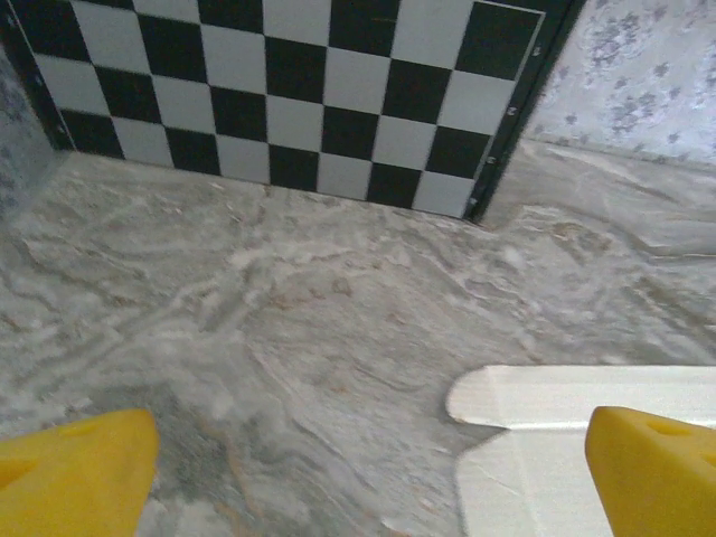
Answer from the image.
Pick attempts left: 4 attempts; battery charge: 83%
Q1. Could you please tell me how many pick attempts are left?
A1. There are 4 pick attempts left.

Q2. What distance separates the checkerboard seen at 301,90 from the camera? (in centimetres) Roughly is fine. Number only.
A2. 30

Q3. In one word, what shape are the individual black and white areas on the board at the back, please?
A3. Square

Q4. Straight-line distance, the paper box seen at 582,396 to the surface at 165,90? (in centimetres) Roughly is fine. Number only.
A4. 35

Q5. Any idea how far the surface at 176,351 is from the checkerboard seen at 301,90? (in centimetres) Roughly is fine. Number only.
A5. 19

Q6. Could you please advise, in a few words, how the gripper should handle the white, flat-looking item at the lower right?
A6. Grip gently by an edge.

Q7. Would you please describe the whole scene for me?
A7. A patterned board stands upright at the back of a grey-brown, marble-look surface, with pale floral material on either side of it. A white item with a rounded flap lies at the lower right. Two yellow gripper fingers reach in from the bottom corners.

